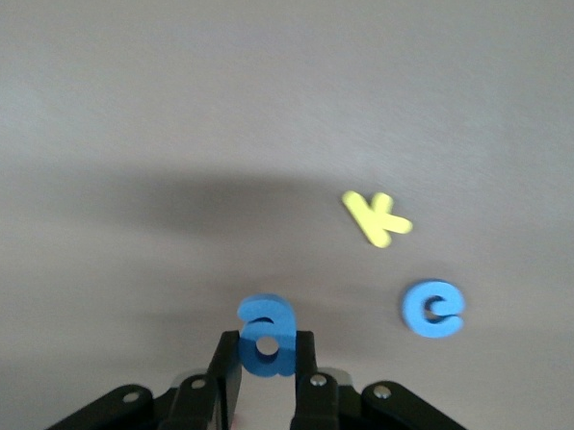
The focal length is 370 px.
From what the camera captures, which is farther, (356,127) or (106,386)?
(106,386)

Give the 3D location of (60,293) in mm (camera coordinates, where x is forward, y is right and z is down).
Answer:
(211, -128, 45)

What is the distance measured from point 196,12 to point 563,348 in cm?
26.7

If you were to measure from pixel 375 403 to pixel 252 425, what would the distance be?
0.14 m

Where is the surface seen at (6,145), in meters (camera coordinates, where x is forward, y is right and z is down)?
(0.202, -0.152, -0.038)

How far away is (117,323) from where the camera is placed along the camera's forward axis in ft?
0.69

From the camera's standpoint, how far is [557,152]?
19.1 cm

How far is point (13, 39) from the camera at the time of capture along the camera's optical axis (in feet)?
0.64

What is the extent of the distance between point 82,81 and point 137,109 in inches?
1.28

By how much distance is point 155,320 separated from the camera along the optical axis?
0.21m

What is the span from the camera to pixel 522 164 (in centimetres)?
19.2

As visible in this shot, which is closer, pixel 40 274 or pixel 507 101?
pixel 507 101

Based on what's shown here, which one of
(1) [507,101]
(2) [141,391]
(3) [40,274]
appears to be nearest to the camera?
(2) [141,391]

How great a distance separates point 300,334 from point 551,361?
6.05 inches

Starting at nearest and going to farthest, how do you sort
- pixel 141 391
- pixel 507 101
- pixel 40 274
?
pixel 141 391 → pixel 507 101 → pixel 40 274

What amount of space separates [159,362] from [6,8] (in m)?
0.20

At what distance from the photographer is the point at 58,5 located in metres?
0.19

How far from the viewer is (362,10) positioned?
0.613 feet

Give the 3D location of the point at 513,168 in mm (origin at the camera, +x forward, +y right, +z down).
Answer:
(193, 119, -24)

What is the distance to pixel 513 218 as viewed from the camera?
19.6 cm

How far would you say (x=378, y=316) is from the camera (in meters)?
0.20

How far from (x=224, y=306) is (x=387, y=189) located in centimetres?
11.0
